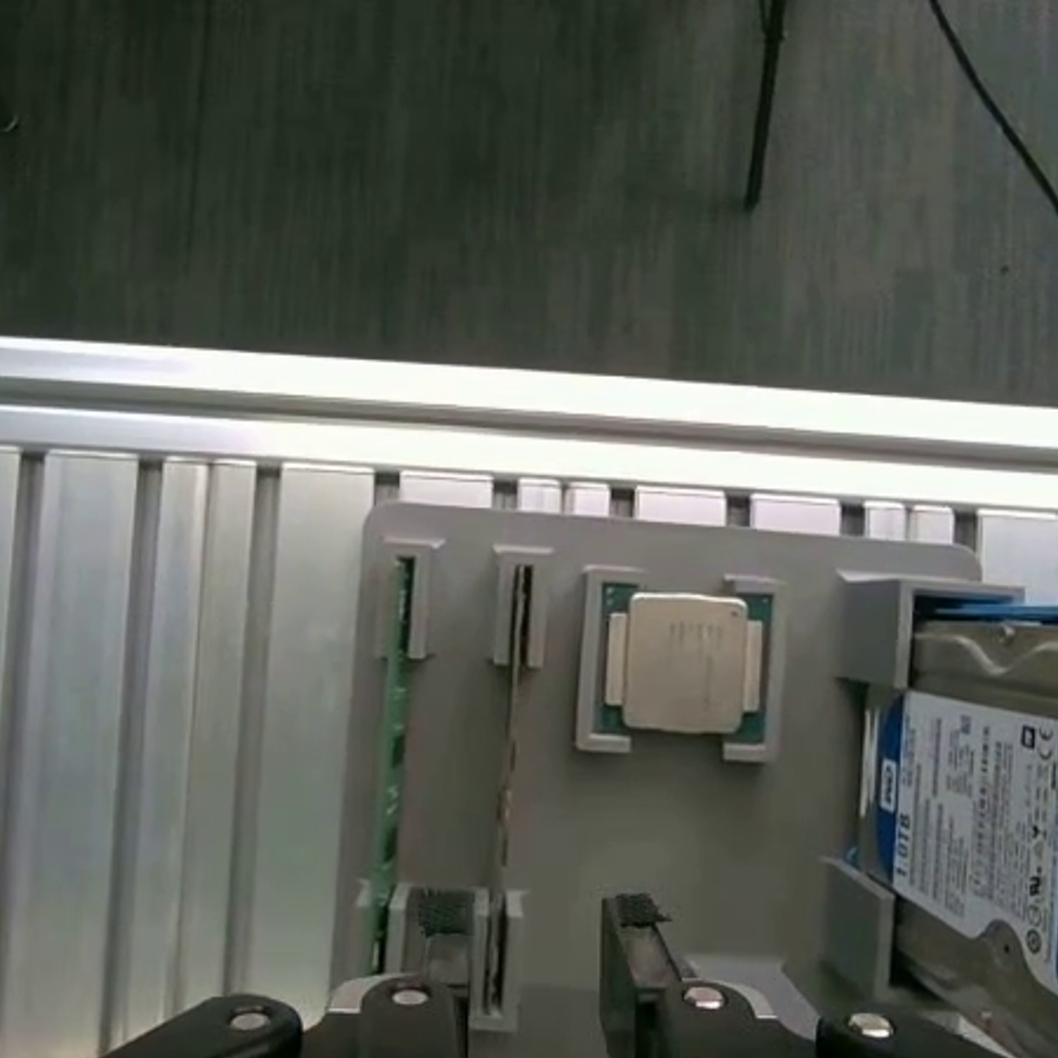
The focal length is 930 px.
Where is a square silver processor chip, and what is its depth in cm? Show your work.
Pixel: (685, 640)
Edges: (686, 596), (686, 732)
Size in pixels = 732 - 596 = 136 px
True size: about 4.3 cm
Distance = focal length * true size / size in pixels = 930 * 4.3 / 136 = 29.4 cm
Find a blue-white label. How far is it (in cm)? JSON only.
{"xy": [993, 798], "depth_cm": 22.7}
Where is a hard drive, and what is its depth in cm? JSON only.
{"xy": [1049, 809], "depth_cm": 20.6}
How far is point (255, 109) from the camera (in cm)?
116.3
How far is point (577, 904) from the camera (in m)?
0.300
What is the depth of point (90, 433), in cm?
31.0
